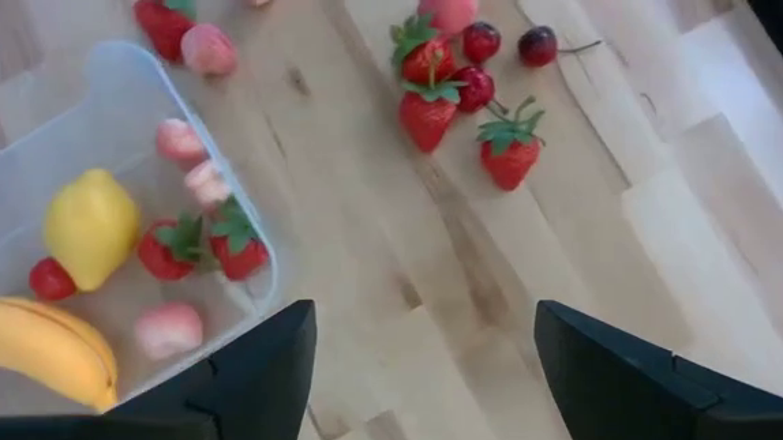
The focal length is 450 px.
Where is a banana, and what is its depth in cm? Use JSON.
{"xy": [26, 338], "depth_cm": 22.1}
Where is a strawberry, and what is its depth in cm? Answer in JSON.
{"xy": [512, 147], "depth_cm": 23.7}
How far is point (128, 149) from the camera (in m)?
0.265
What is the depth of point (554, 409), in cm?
25.3
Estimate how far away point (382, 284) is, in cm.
25.9
